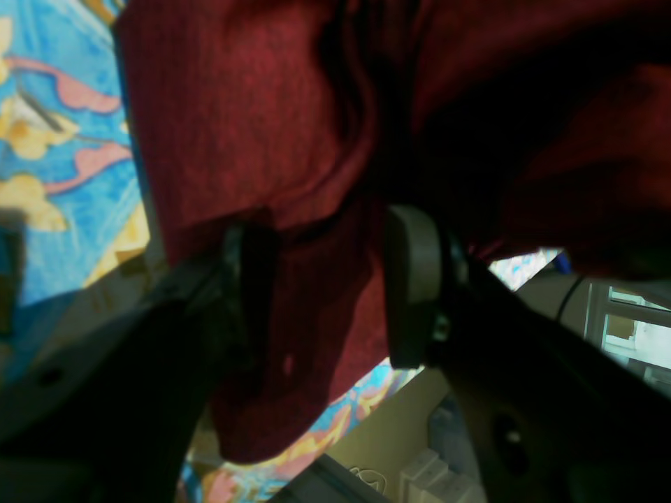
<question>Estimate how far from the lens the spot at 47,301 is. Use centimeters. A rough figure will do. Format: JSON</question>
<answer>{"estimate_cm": 10}</answer>
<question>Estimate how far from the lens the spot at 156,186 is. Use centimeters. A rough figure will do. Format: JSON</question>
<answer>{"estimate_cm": 11}</answer>
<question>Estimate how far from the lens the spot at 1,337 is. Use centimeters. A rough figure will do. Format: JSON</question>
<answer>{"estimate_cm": 9}</answer>
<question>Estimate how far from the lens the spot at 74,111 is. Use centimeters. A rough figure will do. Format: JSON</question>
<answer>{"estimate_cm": 10}</answer>
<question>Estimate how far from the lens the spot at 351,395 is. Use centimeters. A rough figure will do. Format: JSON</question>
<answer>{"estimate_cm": 19}</answer>
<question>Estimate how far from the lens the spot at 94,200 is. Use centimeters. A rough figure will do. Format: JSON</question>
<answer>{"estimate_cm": 10}</answer>
